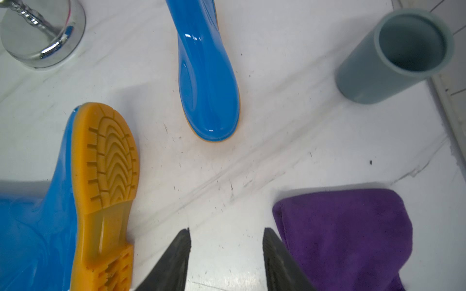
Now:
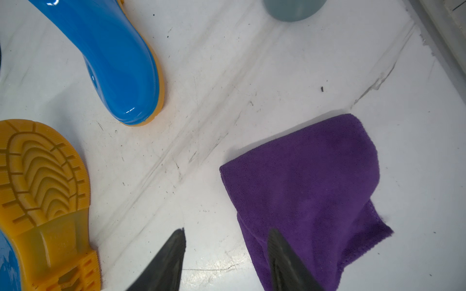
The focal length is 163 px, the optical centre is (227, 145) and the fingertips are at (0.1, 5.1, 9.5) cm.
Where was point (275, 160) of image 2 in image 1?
[327, 210]
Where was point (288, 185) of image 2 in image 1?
[338, 236]
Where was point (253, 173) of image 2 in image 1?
[307, 215]
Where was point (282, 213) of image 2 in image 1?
[331, 259]
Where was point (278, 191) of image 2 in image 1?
[328, 239]
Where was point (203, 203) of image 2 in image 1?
[248, 228]
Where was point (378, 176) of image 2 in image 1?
[411, 250]
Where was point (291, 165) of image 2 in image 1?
[340, 218]
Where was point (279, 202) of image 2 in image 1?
[328, 249]
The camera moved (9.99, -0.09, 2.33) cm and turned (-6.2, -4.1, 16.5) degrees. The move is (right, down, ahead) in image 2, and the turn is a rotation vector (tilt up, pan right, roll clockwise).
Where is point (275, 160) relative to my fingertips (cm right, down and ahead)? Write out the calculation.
In image 1: (327, 210)
Lens distortion: small
Corrected for the turn = (327, 210) rotated by (6.2, 4.1, -16.5) degrees = (353, 160)
Parallax in x = 353 - 275 = 78 px
Pixels from centre = 353 - 227 = 126 px
Depth = (focal length × move right - pixels from centre × move ahead) / parallax = (163 × 9.99 - 126 × 2.33) / 78 = (1628.37 - 293.58) / 78 = 1334.79 / 78 = 17.1 cm
Right of the camera = (x - centre x) × depth / focal length = (275 - 227) × 17.1 / 163 = 5.0 cm
Down from the camera = (y - centre y) × depth / focal length = (160 - 145) × 17.1 / 163 = 1.6 cm
Offset = (right, down, depth) - fingertips = (5.0, 1.6, 17.1) - (0.1, 5.1, 9.5) = (4.9, -3.5, 7.6) cm
Would the fingertips close on that exact spot? no
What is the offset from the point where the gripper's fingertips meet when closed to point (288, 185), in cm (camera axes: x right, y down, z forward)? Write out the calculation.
In image 1: (338, 236)
Lens distortion: small
Corrected for the turn = (338, 236) rotated by (6.2, 4.1, -16.5) degrees = (370, 182)
Parallax in x = 370 - 288 = 82 px
Pixels from centre = 370 - 227 = 143 px
Depth = (focal length × move right - pixels from centre × move ahead) / parallax = (163 × 9.99 - 143 × 2.33) / 82 = (1628.37 - 333.19) / 82 = 1295.18 / 82 = 15.8 cm
Right of the camera ≈ 6.0 cm
Down from the camera ≈ 3.6 cm
Offset = (right, down, depth) - fingertips = (6.0, 3.6, 15.8) - (0.1, 5.1, 9.5) = (5.9, -1.5, 6.3) cm
Would the fingertips close on that exact spot? no
